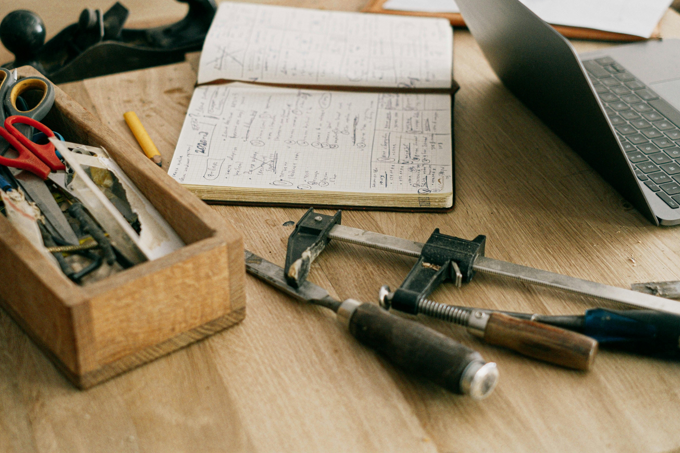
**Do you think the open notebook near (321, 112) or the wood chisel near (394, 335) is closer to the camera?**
The wood chisel.

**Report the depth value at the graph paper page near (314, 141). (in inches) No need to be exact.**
30 in.

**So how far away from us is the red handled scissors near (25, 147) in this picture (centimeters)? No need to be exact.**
64 cm.

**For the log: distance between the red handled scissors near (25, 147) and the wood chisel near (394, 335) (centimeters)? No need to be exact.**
29 cm.

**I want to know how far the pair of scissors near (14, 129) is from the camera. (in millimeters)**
643 mm.

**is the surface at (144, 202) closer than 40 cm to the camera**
No.

